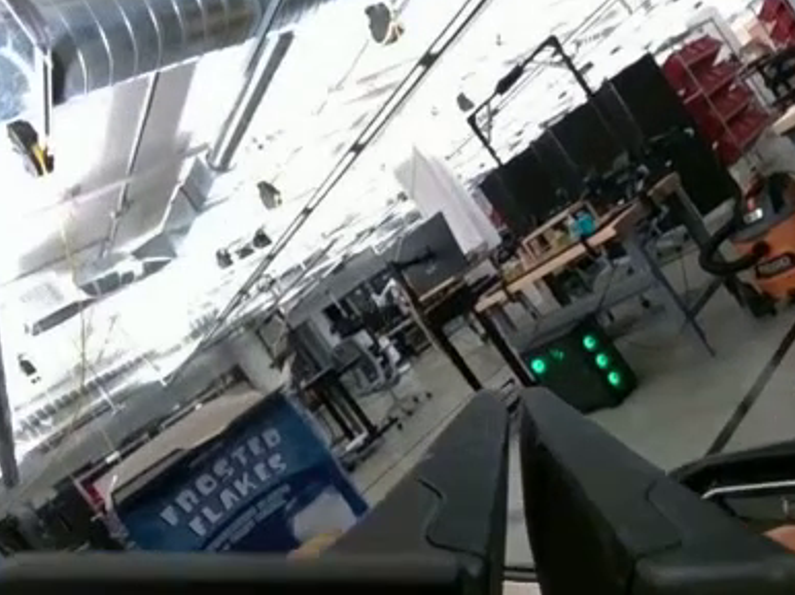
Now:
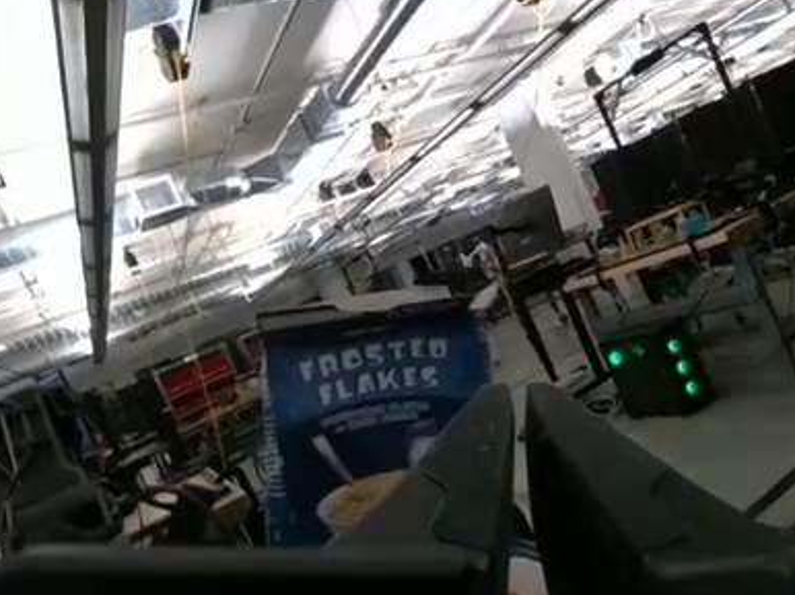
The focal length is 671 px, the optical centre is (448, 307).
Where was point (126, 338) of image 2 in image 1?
[37, 452]
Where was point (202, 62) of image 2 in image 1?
[67, 153]
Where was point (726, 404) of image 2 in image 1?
[648, 387]
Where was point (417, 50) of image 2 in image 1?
[287, 105]
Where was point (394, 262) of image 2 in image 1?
[307, 316]
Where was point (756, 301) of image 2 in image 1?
[655, 284]
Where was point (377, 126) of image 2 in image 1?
[263, 185]
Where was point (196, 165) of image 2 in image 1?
[81, 257]
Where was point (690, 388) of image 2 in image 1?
[613, 378]
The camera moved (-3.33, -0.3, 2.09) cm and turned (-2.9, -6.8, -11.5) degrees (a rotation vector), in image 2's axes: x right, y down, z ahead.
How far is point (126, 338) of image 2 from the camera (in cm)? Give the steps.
Match in image 1: (37, 452)
Lens distortion: small
Without the rotation = (37, 452) rotated by (2.9, 6.8, 11.5) degrees = (126, 338)
Parallax in x = 126 - 126 = 0 px, too small to triangulate
Depth by eye ~ 514.0 cm
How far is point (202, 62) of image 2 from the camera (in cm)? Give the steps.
Match in image 1: (67, 153)
Lens distortion: small
Without the rotation = (67, 153) rotated by (2.9, 6.8, 11.5) degrees = (200, 64)
Parallax in x = 200 - 202 = -2 px, too small to triangulate
Depth by eye ~ 405.3 cm
